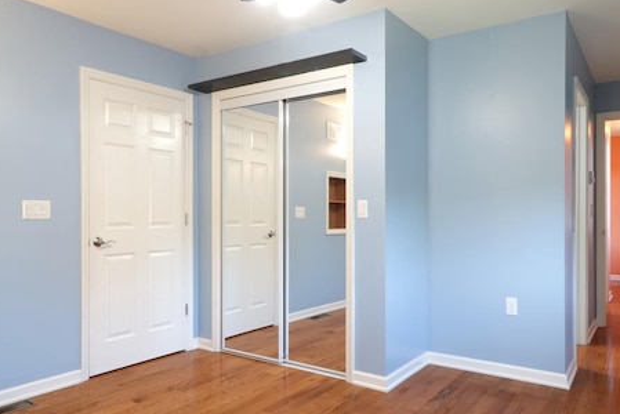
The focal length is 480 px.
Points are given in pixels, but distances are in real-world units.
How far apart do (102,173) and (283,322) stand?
5.47 ft

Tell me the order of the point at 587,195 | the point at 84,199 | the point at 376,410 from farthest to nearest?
the point at 587,195 → the point at 84,199 → the point at 376,410

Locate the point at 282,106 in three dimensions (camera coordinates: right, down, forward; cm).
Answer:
(-20, -74, 355)

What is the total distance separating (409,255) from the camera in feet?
10.7

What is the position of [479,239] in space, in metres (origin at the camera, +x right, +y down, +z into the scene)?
(1.19, 0.23, 3.30)

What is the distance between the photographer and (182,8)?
3065mm

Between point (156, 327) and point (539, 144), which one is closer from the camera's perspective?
point (539, 144)

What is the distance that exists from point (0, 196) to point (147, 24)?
57.2 inches

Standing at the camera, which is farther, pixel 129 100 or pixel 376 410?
pixel 129 100

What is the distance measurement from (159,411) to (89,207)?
1427 millimetres

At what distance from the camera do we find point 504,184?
3.21 metres

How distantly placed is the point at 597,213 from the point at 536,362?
2407mm

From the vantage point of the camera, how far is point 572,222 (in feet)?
10.9

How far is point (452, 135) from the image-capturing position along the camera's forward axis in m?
3.42

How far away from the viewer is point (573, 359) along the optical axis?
328 centimetres

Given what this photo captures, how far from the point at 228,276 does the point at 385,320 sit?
144 centimetres

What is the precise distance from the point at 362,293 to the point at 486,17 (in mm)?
1978

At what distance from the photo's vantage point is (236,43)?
145 inches

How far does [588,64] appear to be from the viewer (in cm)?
418

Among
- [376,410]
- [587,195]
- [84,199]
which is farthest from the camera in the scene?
[587,195]

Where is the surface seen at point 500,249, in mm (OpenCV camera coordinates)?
(1304, 290, 3220)

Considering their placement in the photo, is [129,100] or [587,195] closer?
[129,100]

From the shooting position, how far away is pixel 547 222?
304cm
